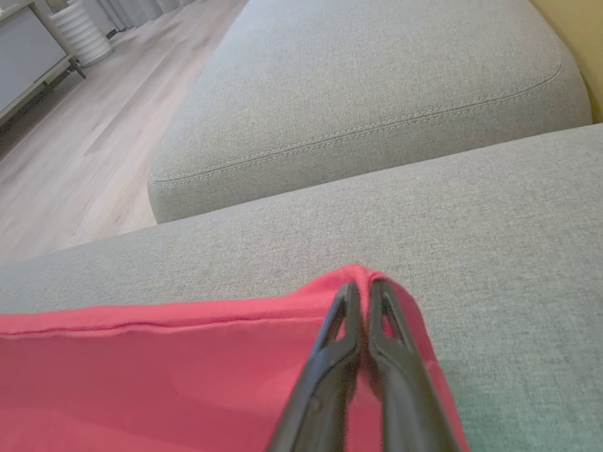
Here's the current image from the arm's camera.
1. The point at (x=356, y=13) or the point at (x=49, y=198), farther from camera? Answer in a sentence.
Of the point at (x=356, y=13) and the point at (x=49, y=198), the more remote from the camera is the point at (x=49, y=198).
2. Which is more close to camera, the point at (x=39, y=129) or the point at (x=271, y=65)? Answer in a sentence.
Between the point at (x=271, y=65) and the point at (x=39, y=129), the nearer to the camera turns out to be the point at (x=271, y=65).
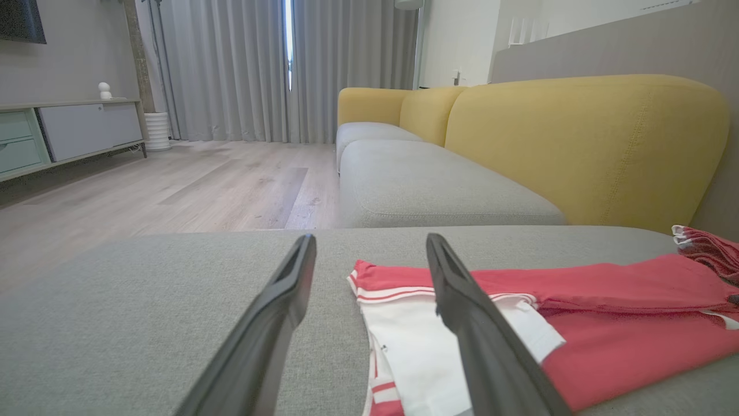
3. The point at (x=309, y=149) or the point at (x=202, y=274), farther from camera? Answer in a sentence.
Of the point at (x=309, y=149) and the point at (x=202, y=274), the more remote from the camera is the point at (x=309, y=149).
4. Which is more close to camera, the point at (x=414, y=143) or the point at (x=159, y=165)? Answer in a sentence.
Between the point at (x=159, y=165) and the point at (x=414, y=143), the nearer to the camera turns out to be the point at (x=414, y=143).
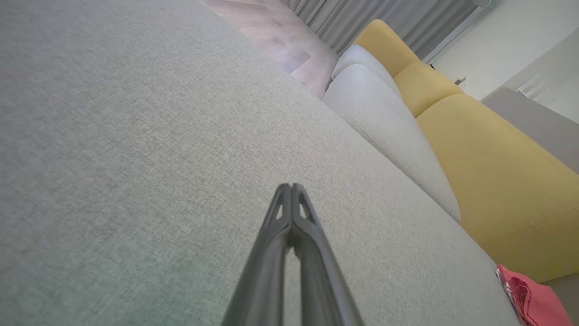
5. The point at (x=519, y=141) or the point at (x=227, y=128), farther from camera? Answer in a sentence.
Of the point at (x=519, y=141) and the point at (x=227, y=128), the more remote from the camera is the point at (x=519, y=141).
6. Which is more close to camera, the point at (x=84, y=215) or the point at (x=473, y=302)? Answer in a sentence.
Between the point at (x=473, y=302) and the point at (x=84, y=215), the nearer to the camera turns out to be the point at (x=84, y=215).
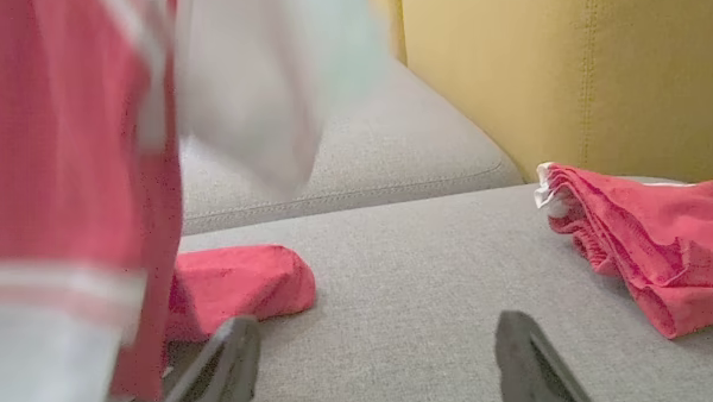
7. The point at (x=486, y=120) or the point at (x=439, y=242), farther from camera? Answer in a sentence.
Of the point at (x=486, y=120) and the point at (x=439, y=242), the more remote from the camera is the point at (x=486, y=120).
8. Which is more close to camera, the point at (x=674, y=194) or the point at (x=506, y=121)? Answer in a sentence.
Between the point at (x=506, y=121) and the point at (x=674, y=194), the nearer to the camera turns out to be the point at (x=674, y=194).
